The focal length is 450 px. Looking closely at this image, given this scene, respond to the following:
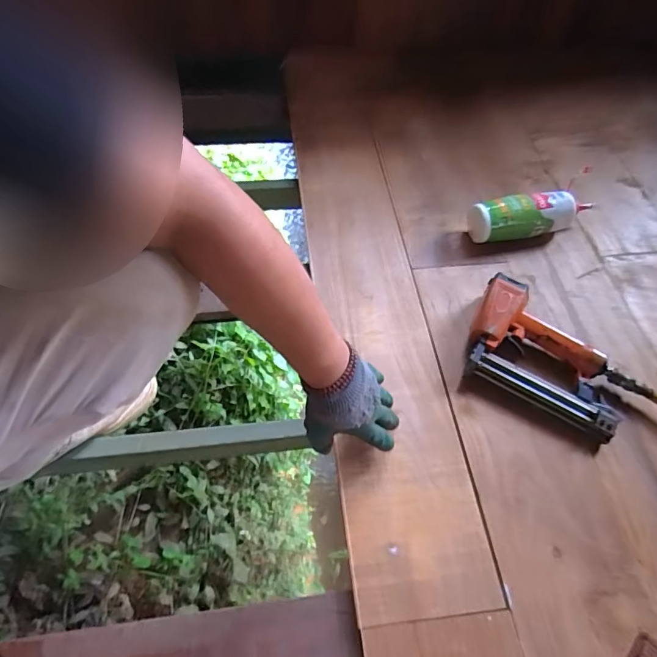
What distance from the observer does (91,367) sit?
1.053 ft

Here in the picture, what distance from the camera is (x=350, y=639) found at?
495mm

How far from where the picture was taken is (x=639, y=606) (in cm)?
51.5

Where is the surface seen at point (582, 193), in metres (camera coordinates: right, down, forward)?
(0.489, -0.259, 0.870)

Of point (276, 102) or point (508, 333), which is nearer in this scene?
point (508, 333)

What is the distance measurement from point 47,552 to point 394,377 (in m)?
1.209

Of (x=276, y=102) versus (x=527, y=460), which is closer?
(x=527, y=460)

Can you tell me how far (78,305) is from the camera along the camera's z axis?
0.299 meters

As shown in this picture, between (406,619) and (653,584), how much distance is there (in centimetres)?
29.6

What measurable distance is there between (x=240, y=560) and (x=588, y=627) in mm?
1300

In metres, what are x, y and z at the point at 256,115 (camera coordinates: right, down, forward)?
(-0.159, -0.474, 1.004)

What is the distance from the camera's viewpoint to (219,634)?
19.39 inches

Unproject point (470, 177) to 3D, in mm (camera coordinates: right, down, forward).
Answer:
(286, -304, 910)

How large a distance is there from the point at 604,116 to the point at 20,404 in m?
1.174

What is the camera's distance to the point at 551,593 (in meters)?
0.521

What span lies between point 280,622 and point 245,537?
4.039 feet

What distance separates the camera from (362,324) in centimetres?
71.0

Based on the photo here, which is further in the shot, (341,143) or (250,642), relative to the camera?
(341,143)

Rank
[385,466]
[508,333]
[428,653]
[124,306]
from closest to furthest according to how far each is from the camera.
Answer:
[124,306], [428,653], [385,466], [508,333]

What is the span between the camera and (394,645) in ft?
1.602

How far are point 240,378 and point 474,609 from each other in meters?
1.213

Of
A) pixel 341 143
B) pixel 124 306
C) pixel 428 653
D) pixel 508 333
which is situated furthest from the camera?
pixel 341 143

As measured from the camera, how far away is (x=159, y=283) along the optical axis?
0.323 m
